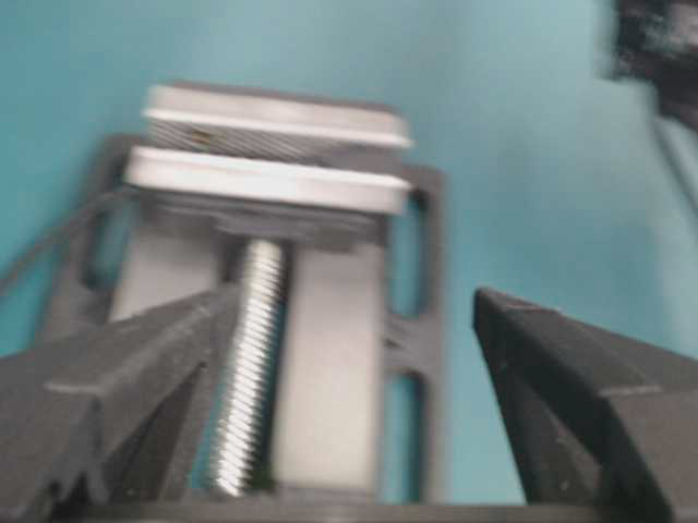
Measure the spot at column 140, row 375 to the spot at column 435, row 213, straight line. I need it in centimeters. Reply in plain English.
Best guess: 24.9 cm.
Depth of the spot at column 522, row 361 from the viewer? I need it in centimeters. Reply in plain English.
The camera is 13.1 cm from the spot at column 522, row 361.
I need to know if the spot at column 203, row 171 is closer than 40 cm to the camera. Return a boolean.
true
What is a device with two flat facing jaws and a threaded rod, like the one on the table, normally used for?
It is normally used to clamp a workpiece and hold it still.
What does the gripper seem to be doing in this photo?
It seems to be positioned with its fingers open over a vise-like device on the table.
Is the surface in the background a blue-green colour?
Yes, it is blue-green.
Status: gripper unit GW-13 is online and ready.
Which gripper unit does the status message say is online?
The status message says gripper unit GW-13 is online.
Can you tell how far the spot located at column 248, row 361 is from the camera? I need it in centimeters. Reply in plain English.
It's 25.1 cm away.
